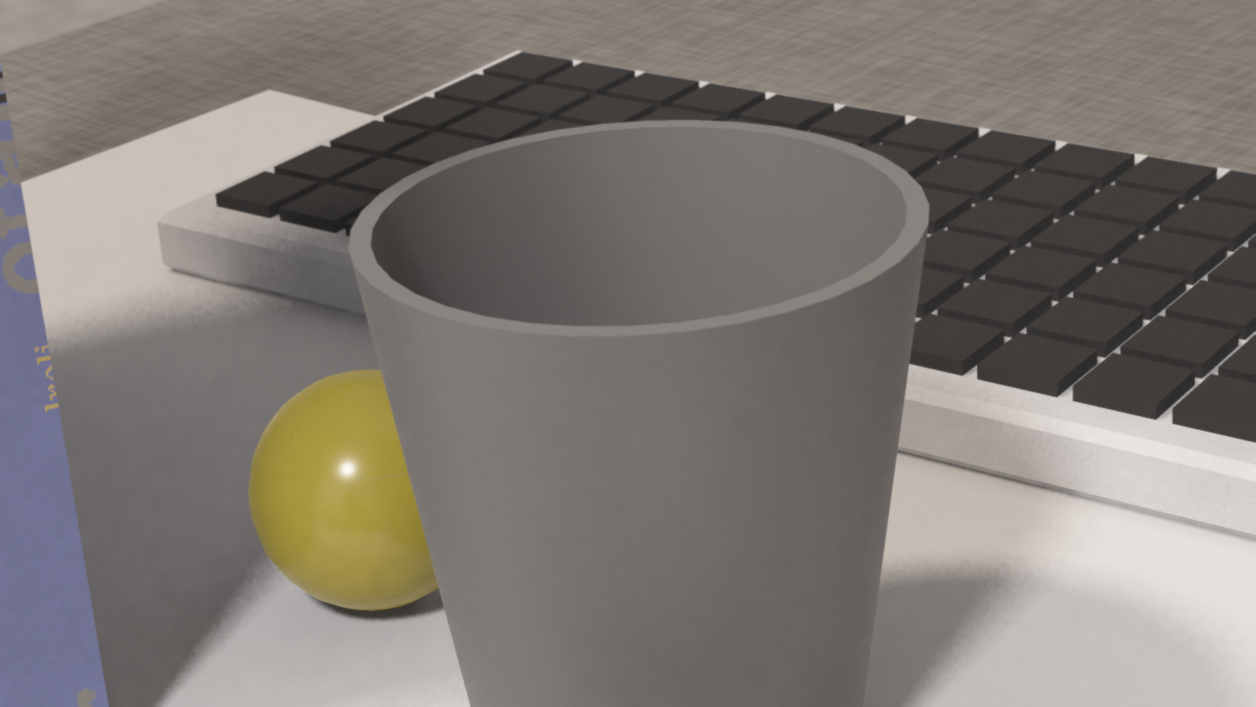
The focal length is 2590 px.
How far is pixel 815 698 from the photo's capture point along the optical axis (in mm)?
359

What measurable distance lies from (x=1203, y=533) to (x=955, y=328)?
0.216 feet

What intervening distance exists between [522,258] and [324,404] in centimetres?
5.1

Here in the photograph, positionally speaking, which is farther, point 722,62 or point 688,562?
point 722,62

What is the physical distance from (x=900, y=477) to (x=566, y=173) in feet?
0.359

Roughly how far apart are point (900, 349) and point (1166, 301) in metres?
0.162

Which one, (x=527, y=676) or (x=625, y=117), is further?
(x=625, y=117)

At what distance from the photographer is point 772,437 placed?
1.083 feet

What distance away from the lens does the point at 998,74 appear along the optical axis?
668 millimetres

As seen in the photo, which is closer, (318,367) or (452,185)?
(452,185)

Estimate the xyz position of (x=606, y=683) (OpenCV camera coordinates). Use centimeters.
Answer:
(-0.3, 4.4, 34.8)

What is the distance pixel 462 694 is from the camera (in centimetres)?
40.7

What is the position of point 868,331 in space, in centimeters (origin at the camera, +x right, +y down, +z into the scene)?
(3.1, -0.3, 33.3)

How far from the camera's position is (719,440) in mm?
327

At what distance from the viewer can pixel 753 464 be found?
13.03 inches

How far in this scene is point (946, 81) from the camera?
2.184ft

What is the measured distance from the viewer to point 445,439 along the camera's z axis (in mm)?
339
